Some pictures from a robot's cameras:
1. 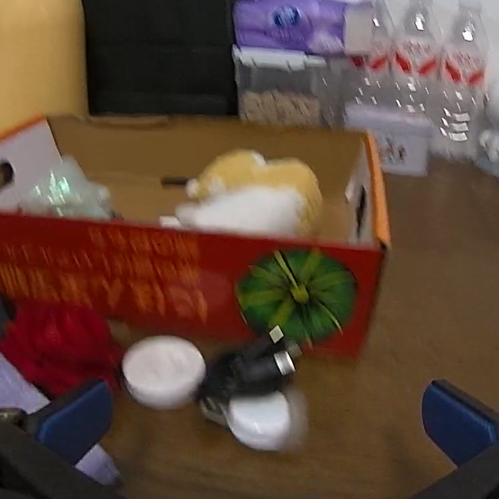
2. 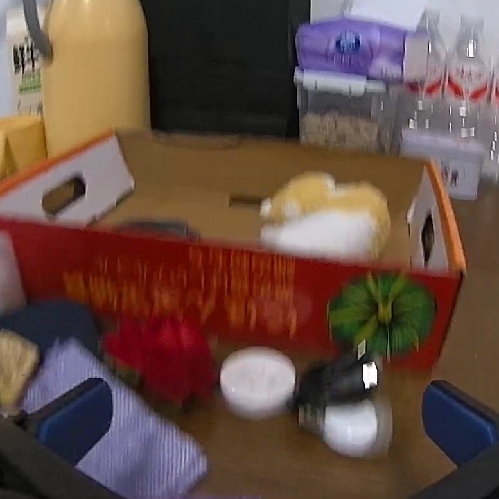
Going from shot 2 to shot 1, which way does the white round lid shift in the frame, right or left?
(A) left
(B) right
A
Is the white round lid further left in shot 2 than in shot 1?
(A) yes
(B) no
B
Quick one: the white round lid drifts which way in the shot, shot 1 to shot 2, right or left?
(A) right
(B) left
A
